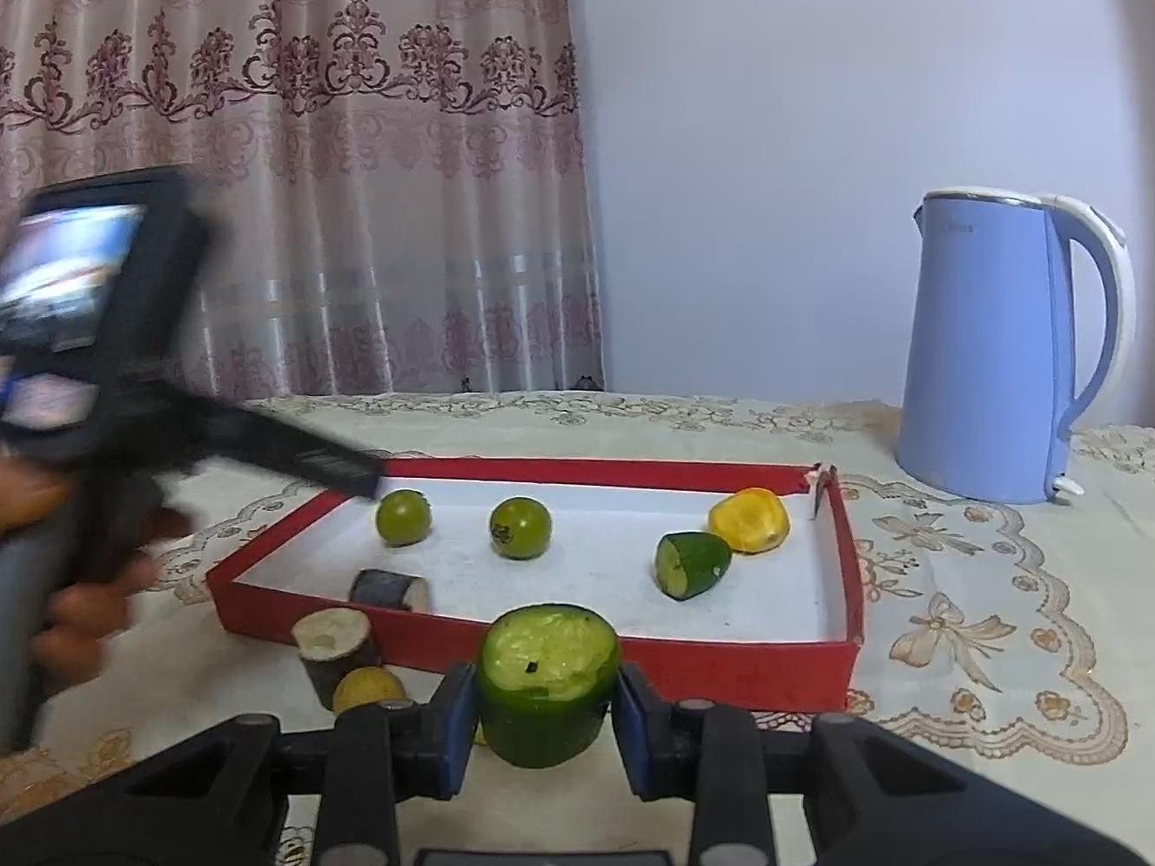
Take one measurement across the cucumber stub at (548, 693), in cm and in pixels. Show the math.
Real size ~ 3.6 cm
Endpoints: (548, 603), (548, 768)
Size in the image = 768 - 603 = 165 px
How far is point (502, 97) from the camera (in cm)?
116.5
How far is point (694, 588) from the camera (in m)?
0.310
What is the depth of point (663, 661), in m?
0.237
